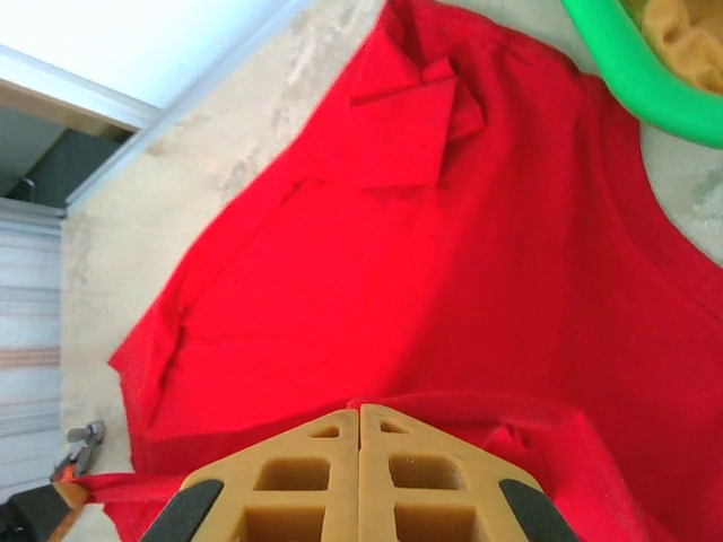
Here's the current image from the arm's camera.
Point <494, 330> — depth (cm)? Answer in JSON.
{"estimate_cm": 28.2}

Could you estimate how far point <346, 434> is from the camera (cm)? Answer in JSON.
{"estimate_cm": 7.9}

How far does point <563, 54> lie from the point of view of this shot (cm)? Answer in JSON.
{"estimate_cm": 27.1}

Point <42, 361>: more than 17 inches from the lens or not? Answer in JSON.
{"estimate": true}

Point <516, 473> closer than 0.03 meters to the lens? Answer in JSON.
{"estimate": false}

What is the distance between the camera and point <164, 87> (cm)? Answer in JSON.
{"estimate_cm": 65.5}

